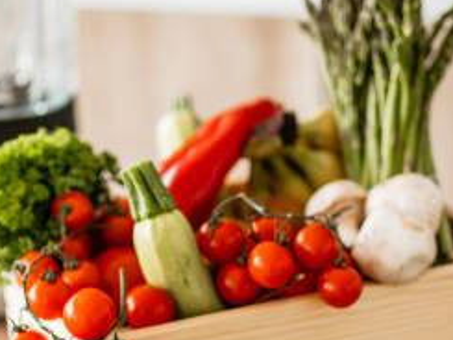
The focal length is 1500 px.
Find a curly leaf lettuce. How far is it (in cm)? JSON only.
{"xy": [19, 194], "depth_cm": 92.5}
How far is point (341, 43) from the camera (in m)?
0.983
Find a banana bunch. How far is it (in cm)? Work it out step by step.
Location: (294, 163)
Opposite edges: (256, 198), (335, 128)
Apparent span = √((335 − 256)² + (198 − 128)²) = 106 px
True span ≈ 7.2 cm
Distance from the camera = focal length × true span / apparent span = 1500 × 7.2 / 106 = 101.9 cm
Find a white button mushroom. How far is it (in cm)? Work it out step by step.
Location: (394, 248)
Opposite edges: (355, 242), (437, 254)
Apparent span = √((437 − 355)² + (254 − 242)²) = 83 px
True span ≈ 4.9 cm
Distance from the camera = focal length × true span / apparent span = 1500 × 4.9 / 83 = 88.6 cm
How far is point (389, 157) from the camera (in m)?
0.978
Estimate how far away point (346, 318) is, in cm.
90.7
